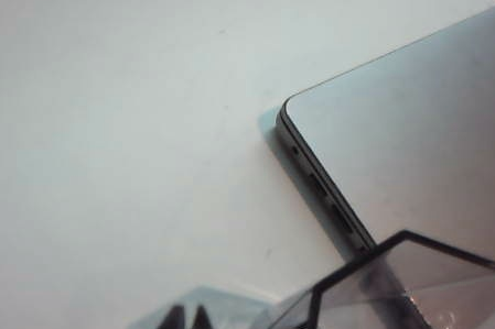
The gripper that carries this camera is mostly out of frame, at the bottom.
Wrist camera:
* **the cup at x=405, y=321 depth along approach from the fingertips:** 9 cm
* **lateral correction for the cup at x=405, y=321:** right
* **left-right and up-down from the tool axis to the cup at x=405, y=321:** right 8 cm; down 10 cm
